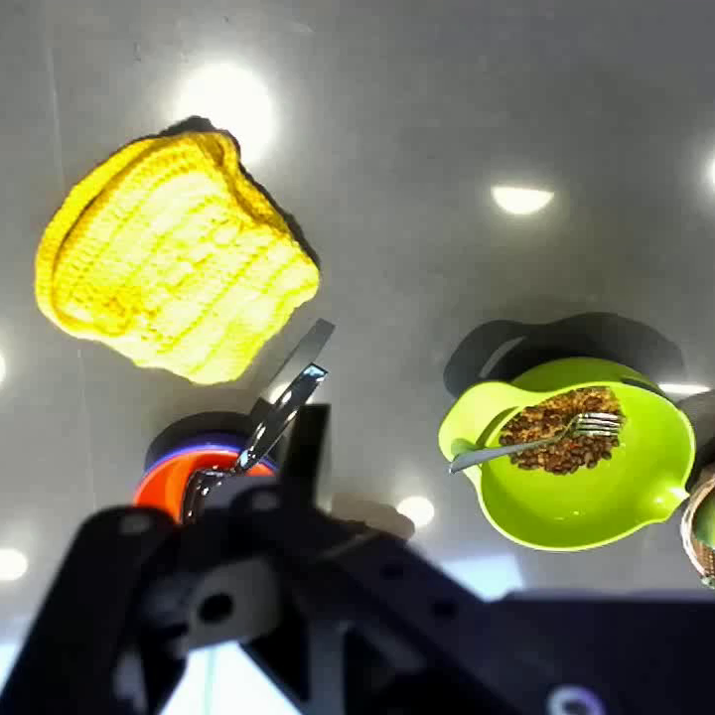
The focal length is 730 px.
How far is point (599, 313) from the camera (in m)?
0.640
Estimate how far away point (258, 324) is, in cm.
58.1
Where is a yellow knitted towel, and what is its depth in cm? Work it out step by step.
Location: (177, 269)
Edge pixels: (85, 178), (264, 343)
Apparent size = √((264 − 85)² + (343 − 178)²) = 243 px
True size ≈ 17.7 cm
Depth = focal length × true size / apparent size = 730 × 17.7 / 243 = 53.2 cm
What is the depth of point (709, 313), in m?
0.653
